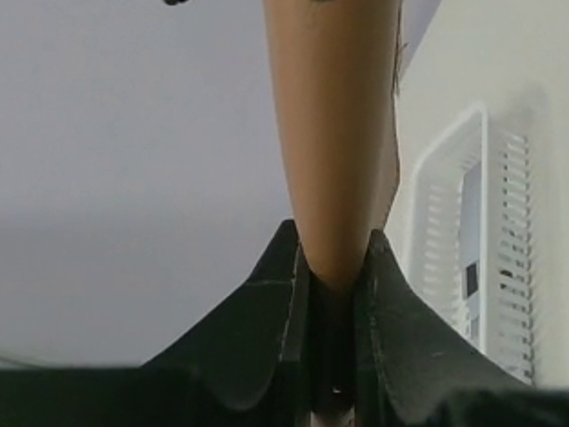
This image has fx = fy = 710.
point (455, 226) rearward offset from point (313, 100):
43.8 centimetres.
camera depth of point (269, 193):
84.9 centimetres.
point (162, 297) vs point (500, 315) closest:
Point (500, 315).
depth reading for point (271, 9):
9.1 centimetres.
